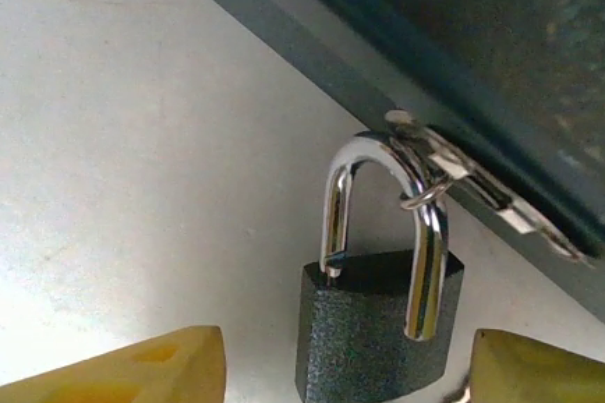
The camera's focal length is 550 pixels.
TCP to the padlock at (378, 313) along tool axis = 0.4 in
